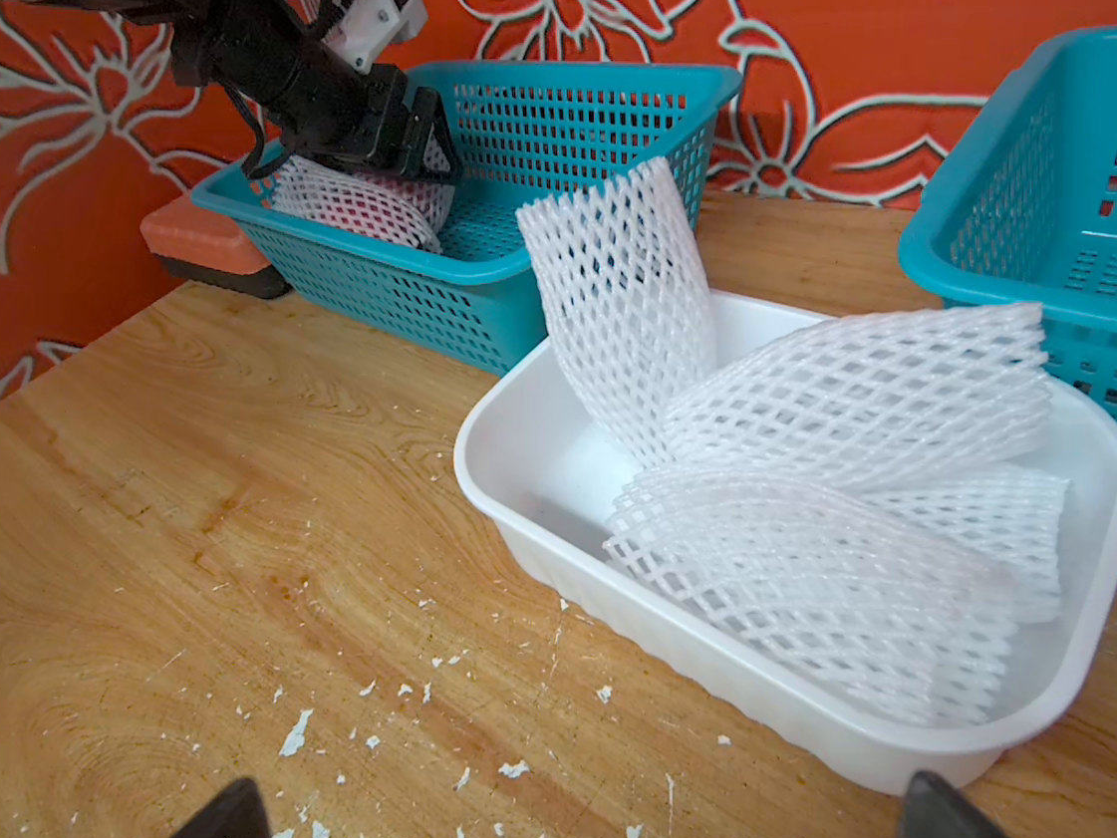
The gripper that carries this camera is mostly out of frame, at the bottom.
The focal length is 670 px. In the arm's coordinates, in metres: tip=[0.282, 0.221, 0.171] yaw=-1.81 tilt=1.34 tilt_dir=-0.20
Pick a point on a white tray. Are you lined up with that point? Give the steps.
White tray: pixel (789, 706)
Going straight down, the gripper lands: below the picture
Error right in the picture ≈ 0.043 m
Error up in the picture ≈ 0.069 m
Picture right, in the arm's axes = (cos(yaw), sin(yaw)) = (cos(-1.81), sin(-1.81)) = (-0.237, -0.972)
Picture up, in the arm's axes = (-sin(yaw), cos(yaw)) = (0.972, -0.237)
Move = error right × picture right + error up × picture up = 0.043 × (-0.237, -0.972) + 0.069 × (0.972, -0.237) = (0.057, -0.058) m
New position = tip + move = (0.282, 0.221) + (0.057, -0.058) = (0.339, 0.163) m
Distance to move = √(0.057² + (-0.058)²) = 0.081 m
Lined up (within 0.02 m)? 0.081 ≥ 0.02, so no
